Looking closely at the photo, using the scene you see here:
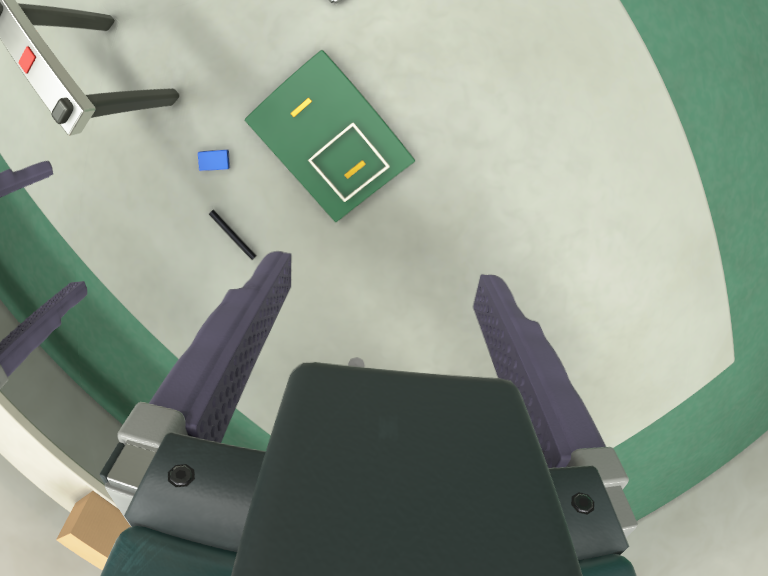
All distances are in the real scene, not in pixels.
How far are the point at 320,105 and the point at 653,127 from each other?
0.46m

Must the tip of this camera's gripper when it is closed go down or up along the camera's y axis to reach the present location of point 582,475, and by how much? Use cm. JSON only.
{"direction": "down", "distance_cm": 3.8}

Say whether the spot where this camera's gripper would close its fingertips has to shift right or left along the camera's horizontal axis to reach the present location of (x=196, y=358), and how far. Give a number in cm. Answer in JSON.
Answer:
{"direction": "left", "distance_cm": 4.9}

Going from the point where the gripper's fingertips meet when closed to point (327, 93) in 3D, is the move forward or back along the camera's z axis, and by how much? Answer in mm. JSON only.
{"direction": "forward", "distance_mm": 254}

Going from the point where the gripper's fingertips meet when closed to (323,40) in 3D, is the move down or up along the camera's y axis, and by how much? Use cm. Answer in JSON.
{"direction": "up", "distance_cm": 29.3}

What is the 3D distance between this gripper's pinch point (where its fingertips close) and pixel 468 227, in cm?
37.0

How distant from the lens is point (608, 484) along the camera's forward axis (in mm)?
69

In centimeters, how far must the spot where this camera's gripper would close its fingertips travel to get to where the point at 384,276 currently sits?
37.8

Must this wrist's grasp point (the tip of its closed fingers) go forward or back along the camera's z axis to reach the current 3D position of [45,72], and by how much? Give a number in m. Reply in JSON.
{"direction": "forward", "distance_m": 0.052}

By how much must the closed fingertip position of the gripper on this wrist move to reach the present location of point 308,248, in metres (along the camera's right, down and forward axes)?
(-0.104, -0.051, 0.360)

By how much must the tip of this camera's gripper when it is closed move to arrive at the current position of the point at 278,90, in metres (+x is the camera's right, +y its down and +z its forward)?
(-0.127, -0.234, 0.251)

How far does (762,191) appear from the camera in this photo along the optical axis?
1.20 meters

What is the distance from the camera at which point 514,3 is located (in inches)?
14.68

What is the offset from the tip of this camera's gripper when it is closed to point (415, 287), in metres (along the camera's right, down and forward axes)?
(0.044, 0.003, 0.386)

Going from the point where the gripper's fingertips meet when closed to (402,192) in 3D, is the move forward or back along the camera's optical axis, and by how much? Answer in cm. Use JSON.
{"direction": "forward", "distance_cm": 32.3}

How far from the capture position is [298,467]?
3.5cm

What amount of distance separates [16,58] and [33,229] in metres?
1.74

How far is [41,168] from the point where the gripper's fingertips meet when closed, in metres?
0.24

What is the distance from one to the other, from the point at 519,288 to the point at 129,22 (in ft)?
2.24

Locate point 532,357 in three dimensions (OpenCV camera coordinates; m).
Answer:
(0.045, 0.021, 0.111)
